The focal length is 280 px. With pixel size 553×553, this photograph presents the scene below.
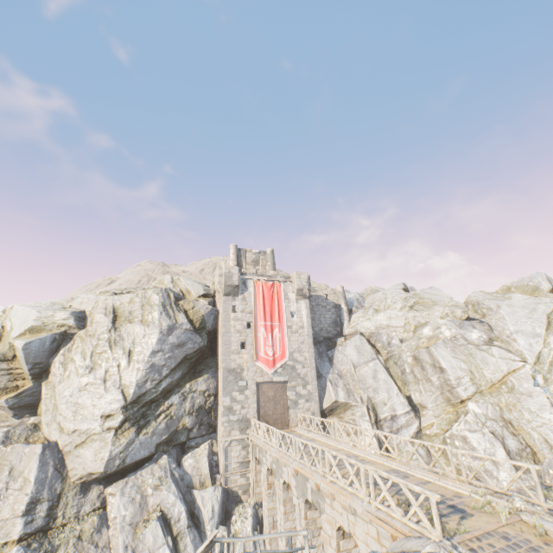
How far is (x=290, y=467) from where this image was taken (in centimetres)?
1511

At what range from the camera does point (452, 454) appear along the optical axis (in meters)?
21.9

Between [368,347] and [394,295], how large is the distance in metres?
8.72

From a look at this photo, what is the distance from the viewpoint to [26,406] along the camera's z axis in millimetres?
21453

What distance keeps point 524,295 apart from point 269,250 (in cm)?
2645

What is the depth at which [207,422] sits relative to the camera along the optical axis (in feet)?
77.2

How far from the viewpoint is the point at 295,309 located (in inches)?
1115

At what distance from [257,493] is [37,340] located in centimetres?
2096

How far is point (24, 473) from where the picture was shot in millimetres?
17484

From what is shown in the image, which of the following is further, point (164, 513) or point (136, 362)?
point (136, 362)

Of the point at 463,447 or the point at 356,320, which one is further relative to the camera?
the point at 356,320

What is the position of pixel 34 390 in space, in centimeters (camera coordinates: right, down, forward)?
(-1908, 904, 2184)

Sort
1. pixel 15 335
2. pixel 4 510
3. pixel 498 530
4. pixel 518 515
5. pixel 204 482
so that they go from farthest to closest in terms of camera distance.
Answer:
pixel 15 335
pixel 204 482
pixel 4 510
pixel 518 515
pixel 498 530

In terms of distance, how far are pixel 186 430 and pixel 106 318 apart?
1172 cm

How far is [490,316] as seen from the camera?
26562mm

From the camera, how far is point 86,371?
21.2 meters

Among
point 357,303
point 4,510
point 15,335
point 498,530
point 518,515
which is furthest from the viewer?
point 357,303

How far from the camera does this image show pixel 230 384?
77.9 ft

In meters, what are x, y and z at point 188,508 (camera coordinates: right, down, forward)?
(-6.03, 15.94, 19.00)

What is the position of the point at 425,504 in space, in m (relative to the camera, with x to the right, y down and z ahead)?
(4.78, 7.31, 8.88)

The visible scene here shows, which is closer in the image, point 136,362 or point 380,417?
point 136,362

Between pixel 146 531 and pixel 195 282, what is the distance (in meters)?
20.3

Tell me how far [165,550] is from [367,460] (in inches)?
530
